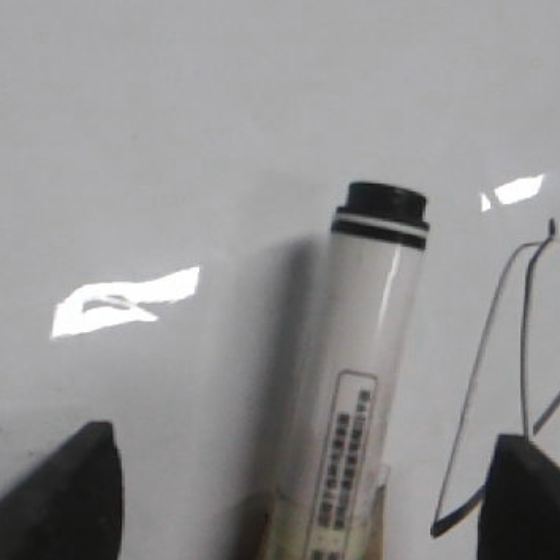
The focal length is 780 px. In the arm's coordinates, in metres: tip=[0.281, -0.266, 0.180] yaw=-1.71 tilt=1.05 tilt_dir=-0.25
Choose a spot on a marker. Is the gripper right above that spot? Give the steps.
Marker: at (358, 391)
Spot straight below the gripper: (300, 487)
Error right in the picture: about 0.006 m
Error up in the picture: about 0.010 m
Picture right, in the arm's axes = (cos(yaw), sin(yaw)) = (cos(-1.71), sin(-1.71)) = (-0.139, -0.990)
Picture up, in the arm's axes = (-sin(yaw), cos(yaw)) = (0.990, -0.139)
Move = error right * picture right + error up * picture up = 0.006 * (-0.139, -0.990) + 0.010 * (0.990, -0.139) = (0.009, -0.007) m
Target = tip + move = (0.281, -0.266) + (0.009, -0.007) = (0.290, -0.273) m
Distance to move = sqrt(0.009^2 + (-0.007)^2) = 0.011 m
Lined up (within 0.02 m)? 0.011 < 0.02, so yes
